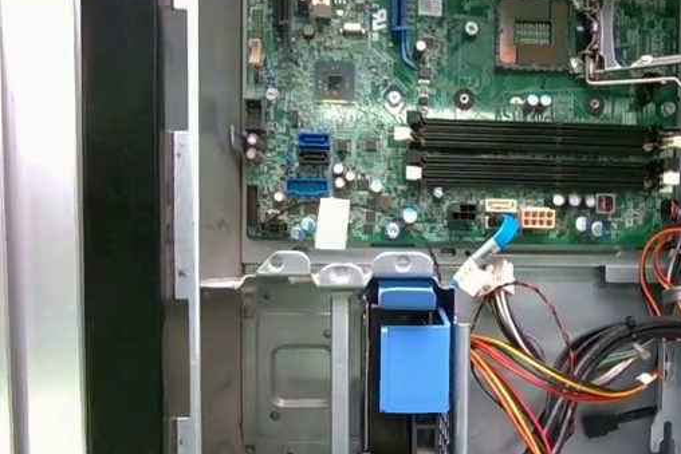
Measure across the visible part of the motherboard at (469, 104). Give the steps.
Physical span ~ 24.2 cm
Opposite edges: (244, 104), (677, 104)
Span in the image = 677 - 244 = 433 px
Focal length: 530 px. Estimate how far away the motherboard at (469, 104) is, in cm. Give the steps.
Distance from the camera = focal length * physical span / span in the image = 530 * 24.2 / 433 = 29.6 cm
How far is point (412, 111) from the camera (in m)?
0.270
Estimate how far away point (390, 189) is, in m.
0.292
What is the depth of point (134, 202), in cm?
13.3
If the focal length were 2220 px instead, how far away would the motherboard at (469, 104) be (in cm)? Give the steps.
Distance from the camera = focal length * physical span / span in the image = 2220 * 24.2 / 433 = 124.1 cm
